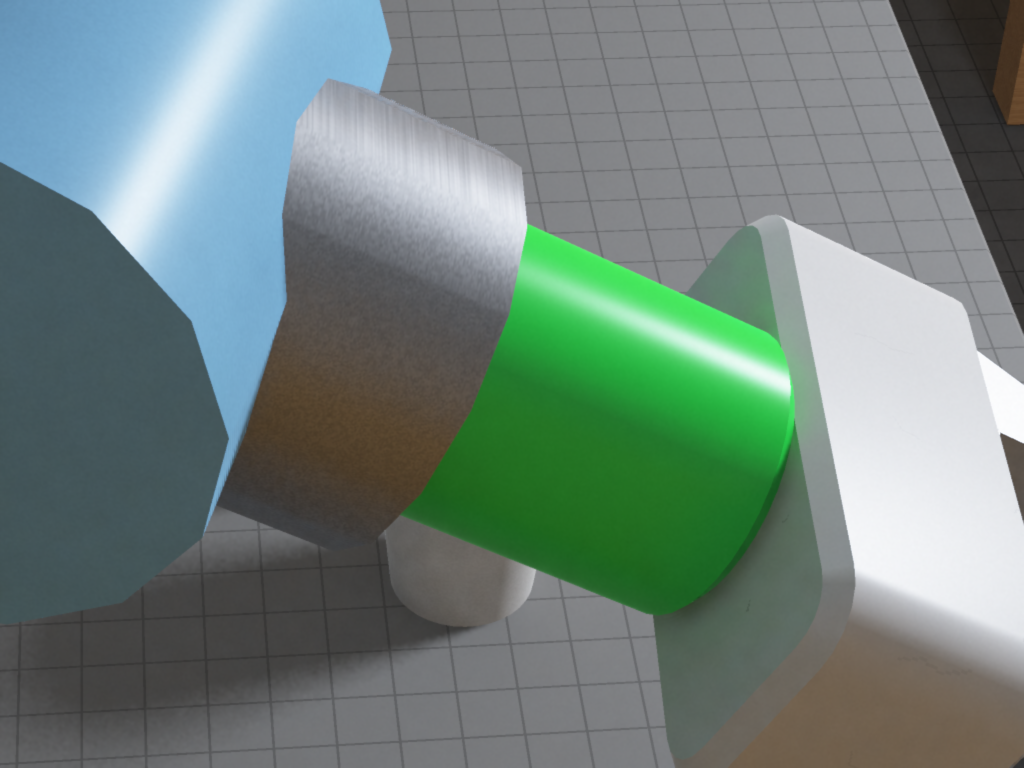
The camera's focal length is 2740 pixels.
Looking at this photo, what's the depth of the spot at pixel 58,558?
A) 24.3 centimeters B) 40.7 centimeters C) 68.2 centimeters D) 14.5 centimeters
B
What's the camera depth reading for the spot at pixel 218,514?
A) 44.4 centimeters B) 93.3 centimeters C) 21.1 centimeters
B
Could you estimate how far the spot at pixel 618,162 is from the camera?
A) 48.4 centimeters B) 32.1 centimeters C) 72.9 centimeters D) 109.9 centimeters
D
